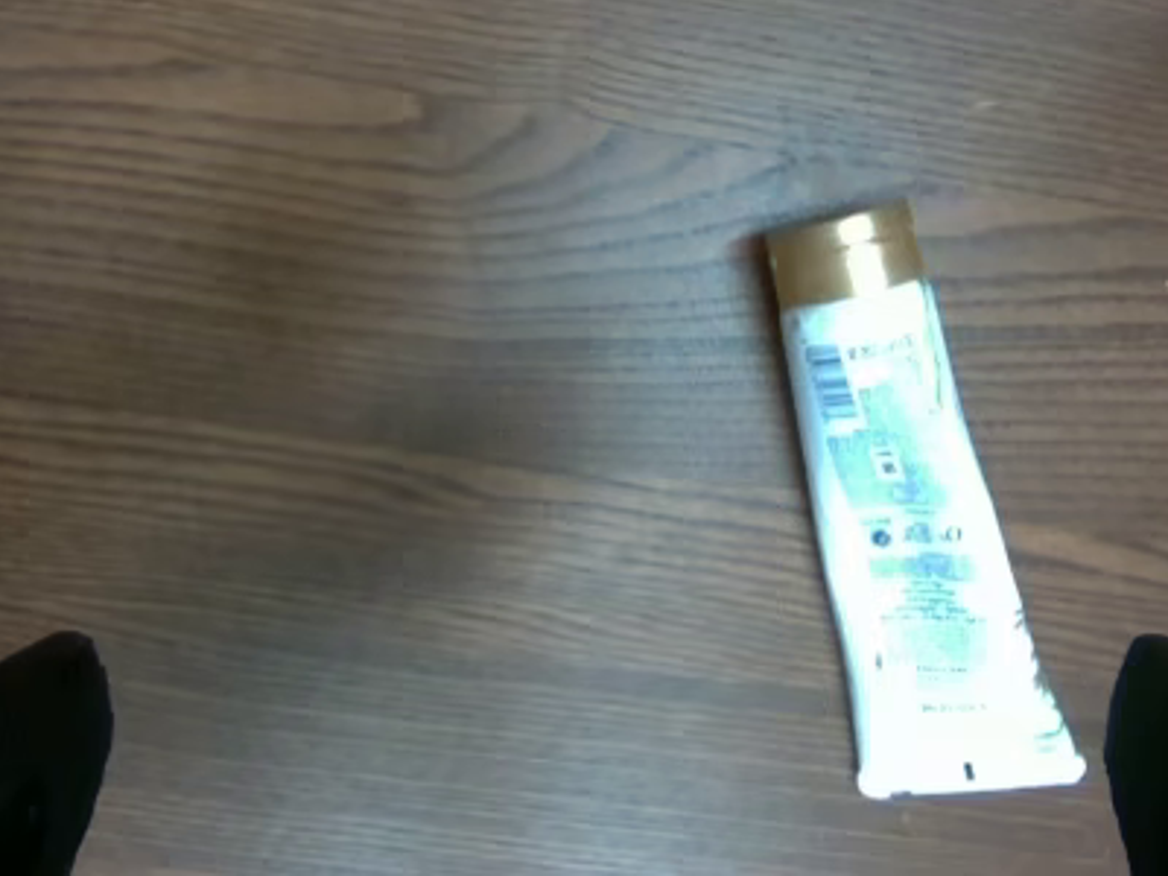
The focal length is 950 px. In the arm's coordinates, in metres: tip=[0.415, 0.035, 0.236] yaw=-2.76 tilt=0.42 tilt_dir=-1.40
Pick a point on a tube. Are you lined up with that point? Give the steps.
Tube: pixel (962, 731)
Spot straight below the gripper: (526, 420)
Gap right in the picture ≈ 0.146 m
Gap up in the picture ≈ -0.101 m
Picture right, in the arm's axes = (cos(yaw), sin(yaw)) = (cos(-2.76), sin(-2.76)) = (-0.928, -0.372)
Picture up, in the arm's axes = (-sin(yaw), cos(yaw)) = (0.372, -0.928)
Move = gap right × picture right + gap up × picture up = 0.146 × (-0.928, -0.372) + (-0.101) × (0.372, -0.928) = (-0.173, 0.039) m
New position = tip + move = (0.415, 0.035) + (-0.173, 0.039) = (0.242, 0.074) m
Length of the move = √((-0.173)² + 0.039²) = 0.177 m
Lined up (within 0.02 m)? 0.177 ≥ 0.02, so no
